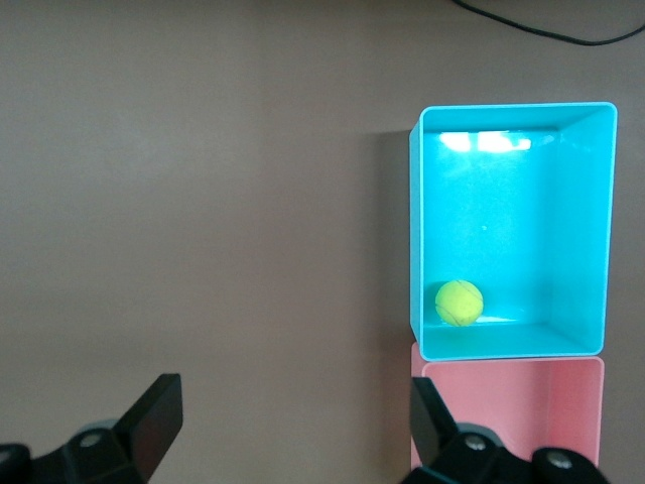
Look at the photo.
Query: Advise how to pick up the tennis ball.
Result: Lower the open fingers around the ball without hitting the bin's walls, then close them gently on its sides and lift straight up.
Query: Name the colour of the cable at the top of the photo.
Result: The cable is black.
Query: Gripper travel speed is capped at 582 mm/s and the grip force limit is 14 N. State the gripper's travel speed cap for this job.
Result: 582 mm/s
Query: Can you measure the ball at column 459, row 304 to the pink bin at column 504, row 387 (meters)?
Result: 0.189
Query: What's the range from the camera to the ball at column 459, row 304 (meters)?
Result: 0.540
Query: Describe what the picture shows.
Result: A robot gripper's dark fingers are seen over a grey-brown surface, with a blue bin holding a tennis ball, a pink bin beside it and a black cable at the top.
